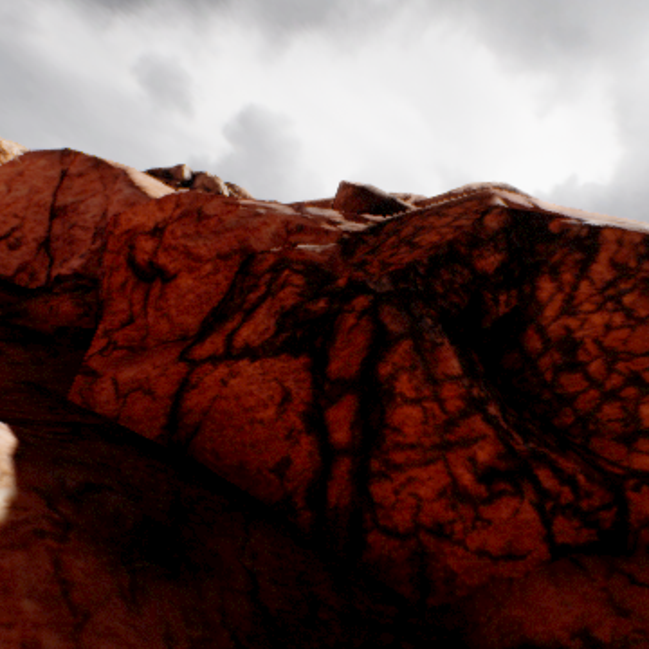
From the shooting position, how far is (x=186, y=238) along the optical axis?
13.9 metres

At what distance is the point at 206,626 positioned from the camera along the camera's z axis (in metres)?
5.98

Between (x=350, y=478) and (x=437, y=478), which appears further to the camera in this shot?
(x=350, y=478)

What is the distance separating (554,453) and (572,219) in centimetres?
496

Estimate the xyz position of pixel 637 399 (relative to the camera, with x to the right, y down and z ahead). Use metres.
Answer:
(5.20, 1.25, 9.09)

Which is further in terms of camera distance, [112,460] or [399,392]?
[399,392]

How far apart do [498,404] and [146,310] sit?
846 centimetres

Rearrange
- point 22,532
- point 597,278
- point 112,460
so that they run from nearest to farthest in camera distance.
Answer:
1. point 22,532
2. point 112,460
3. point 597,278

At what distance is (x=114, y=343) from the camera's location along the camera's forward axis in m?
13.7

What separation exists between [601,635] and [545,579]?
113cm

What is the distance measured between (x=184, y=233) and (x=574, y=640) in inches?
445

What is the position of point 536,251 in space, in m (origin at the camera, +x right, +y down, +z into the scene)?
(4.12, -1.38, 11.00)

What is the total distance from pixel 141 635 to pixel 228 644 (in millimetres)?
971

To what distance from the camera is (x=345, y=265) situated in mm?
12137

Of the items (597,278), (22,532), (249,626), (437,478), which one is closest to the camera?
(22,532)

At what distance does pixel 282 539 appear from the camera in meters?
9.10

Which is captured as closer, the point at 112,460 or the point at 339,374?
the point at 112,460

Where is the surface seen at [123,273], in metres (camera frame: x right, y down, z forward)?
(-4.84, -1.18, 14.70)

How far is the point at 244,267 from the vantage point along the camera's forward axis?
12672 mm

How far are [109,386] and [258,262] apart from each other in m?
4.07

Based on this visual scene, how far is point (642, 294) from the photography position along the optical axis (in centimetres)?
986

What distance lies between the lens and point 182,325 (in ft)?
42.8

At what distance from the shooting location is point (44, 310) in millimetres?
17300
